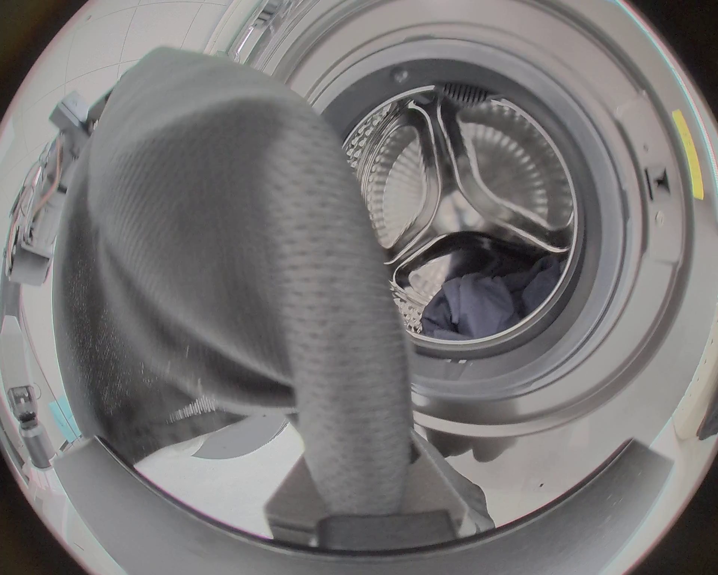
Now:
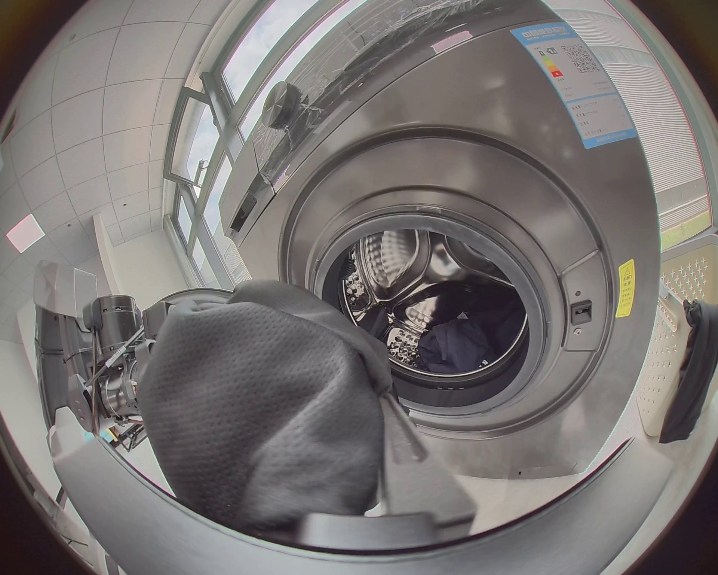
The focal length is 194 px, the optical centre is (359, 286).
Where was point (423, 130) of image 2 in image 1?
out of view
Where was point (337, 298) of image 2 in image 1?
hidden
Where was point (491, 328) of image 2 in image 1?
[516, 288]
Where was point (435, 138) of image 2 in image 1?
out of view
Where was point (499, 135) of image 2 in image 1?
out of view
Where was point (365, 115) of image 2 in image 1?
out of view
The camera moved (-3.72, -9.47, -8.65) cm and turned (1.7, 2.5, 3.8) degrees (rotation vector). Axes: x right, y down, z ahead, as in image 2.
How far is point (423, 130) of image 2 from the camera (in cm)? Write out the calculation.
Match in image 1: out of view, so can't triangulate
Estimated depth ≈ 12.8 cm
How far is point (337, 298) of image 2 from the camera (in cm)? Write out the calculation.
Match in image 1: hidden, so can't triangulate
Estimated depth ≈ 34.1 cm
